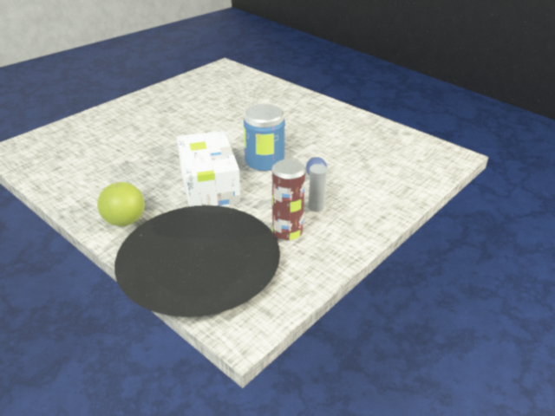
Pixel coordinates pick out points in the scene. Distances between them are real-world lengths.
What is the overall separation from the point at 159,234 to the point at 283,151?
0.311 m

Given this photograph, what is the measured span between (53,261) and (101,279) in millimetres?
240

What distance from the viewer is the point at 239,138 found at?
1.160 metres

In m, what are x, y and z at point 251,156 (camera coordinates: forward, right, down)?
(1.038, -0.052, -0.102)

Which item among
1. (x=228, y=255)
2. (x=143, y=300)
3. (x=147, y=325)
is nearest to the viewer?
(x=143, y=300)

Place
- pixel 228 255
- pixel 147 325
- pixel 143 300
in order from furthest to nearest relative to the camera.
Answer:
pixel 147 325 > pixel 228 255 > pixel 143 300

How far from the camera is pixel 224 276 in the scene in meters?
0.810

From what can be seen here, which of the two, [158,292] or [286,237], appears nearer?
[158,292]

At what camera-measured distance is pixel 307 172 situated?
102.2cm

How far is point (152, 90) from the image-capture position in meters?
1.354

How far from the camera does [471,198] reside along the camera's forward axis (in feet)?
7.948

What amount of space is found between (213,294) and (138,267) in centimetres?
13.3

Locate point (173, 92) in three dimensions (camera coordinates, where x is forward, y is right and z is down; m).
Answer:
(1.346, -0.269, -0.298)

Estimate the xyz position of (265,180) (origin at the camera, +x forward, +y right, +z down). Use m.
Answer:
(1.028, -0.023, -0.054)

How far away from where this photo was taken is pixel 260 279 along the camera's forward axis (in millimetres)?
789

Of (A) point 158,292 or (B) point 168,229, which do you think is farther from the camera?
(B) point 168,229

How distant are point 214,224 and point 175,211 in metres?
0.075

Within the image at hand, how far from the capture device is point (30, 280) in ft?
6.523

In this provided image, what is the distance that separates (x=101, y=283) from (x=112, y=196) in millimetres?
1212

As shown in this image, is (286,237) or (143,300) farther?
(286,237)

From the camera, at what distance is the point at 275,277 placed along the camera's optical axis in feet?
2.674

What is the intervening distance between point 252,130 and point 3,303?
1391 millimetres

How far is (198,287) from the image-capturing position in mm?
792
